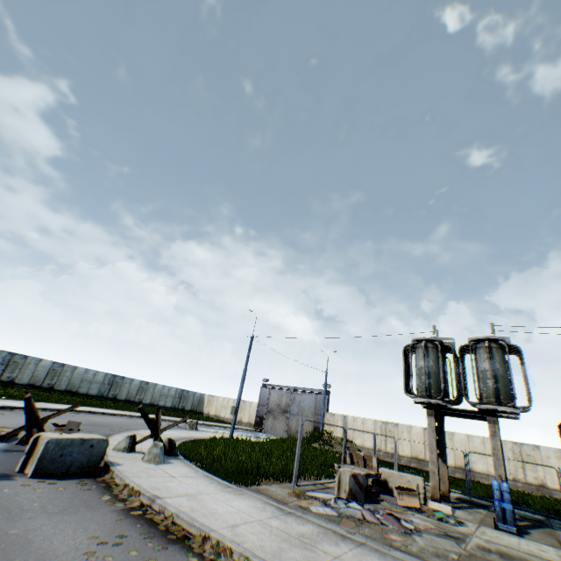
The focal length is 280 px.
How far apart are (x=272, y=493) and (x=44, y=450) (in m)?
6.17

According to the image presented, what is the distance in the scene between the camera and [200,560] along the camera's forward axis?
454cm

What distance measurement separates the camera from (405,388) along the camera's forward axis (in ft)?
44.2

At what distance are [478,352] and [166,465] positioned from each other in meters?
13.0

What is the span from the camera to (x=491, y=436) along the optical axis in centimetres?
1072

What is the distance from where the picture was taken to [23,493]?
5.78 meters

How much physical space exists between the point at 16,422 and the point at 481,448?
33478 mm

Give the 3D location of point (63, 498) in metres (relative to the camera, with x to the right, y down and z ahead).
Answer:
(-4.56, 4.58, 5.89)

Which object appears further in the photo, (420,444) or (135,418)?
(420,444)

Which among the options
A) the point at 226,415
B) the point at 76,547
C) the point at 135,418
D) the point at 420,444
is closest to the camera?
the point at 76,547

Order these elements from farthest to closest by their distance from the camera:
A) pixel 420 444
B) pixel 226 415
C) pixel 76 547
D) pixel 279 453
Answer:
1. pixel 226 415
2. pixel 420 444
3. pixel 279 453
4. pixel 76 547

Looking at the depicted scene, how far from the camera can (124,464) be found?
8.58 m

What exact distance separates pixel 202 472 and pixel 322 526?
4.60 meters

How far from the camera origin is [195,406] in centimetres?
4628

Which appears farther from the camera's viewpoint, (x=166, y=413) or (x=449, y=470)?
(x=166, y=413)

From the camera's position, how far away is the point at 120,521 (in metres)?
5.33

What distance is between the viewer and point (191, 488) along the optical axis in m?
7.44

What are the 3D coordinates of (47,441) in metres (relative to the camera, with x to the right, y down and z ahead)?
(-5.80, 4.01, 6.99)

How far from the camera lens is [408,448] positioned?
1104 inches

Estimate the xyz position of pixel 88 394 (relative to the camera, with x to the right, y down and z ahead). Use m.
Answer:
(-23.73, 14.11, 34.59)

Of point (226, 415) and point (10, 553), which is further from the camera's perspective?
point (226, 415)

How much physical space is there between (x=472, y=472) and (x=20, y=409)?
113 ft

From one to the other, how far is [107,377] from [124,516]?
123 feet
